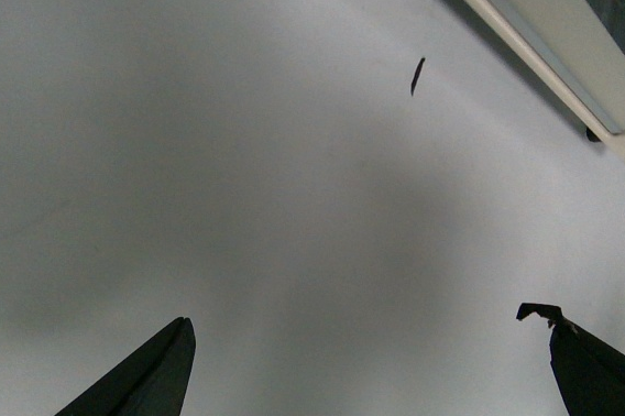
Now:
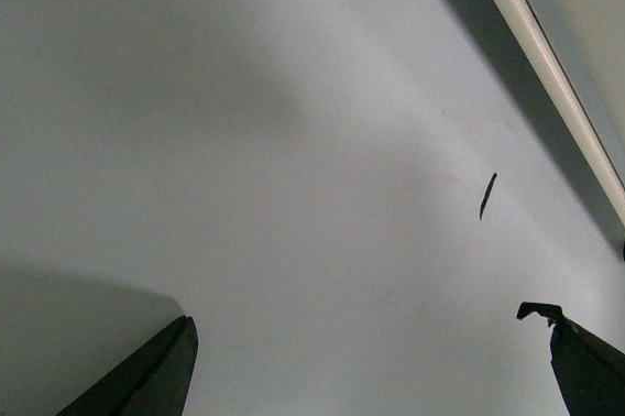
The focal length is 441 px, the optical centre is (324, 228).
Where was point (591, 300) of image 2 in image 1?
[551, 174]
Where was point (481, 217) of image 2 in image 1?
[412, 94]
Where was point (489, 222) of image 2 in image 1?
[422, 100]
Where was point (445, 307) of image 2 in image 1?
[386, 167]
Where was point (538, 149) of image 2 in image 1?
[468, 35]
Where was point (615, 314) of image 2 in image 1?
[583, 189]
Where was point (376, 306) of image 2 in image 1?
[321, 161]
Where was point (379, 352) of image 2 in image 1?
[328, 197]
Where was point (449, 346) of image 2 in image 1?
[395, 198]
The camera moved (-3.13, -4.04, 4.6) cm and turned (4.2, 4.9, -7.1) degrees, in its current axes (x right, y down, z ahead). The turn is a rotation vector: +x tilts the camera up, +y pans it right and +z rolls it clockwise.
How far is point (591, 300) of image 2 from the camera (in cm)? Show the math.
Same point in image 1: (551, 174)
Lens distortion: small
Corrected for the turn = (551, 174) rotated by (-4.2, -4.9, 7.1) degrees = (507, 233)
Parallax in x = 507 - 591 = -84 px
Pixels from centre = 507 - 324 = 183 px
Depth = (focal length * move right - pixels from centre * move ahead) / parallax = (441 * (-3.13) - 183 * 4.6) / (-84) = (-1380.33 - 841.8) / (-84) = -2222.13 / (-84) = 26.5 cm
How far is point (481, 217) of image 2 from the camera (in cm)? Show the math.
Same point in image 1: (412, 94)
Lens distortion: small
Corrected for the turn = (412, 94) rotated by (-4.2, -4.9, 7.1) degrees = (386, 139)
Parallax in x = 386 - 481 = -95 px
Pixels from centre = 386 - 324 = 62 px
Depth = (focal length * move right - pixels from centre * move ahead) / parallax = (441 * (-3.13) - 62 * 4.6) / (-95) = (-1380.33 - 285.2) / (-95) = -1665.53 / (-95) = 17.5 cm
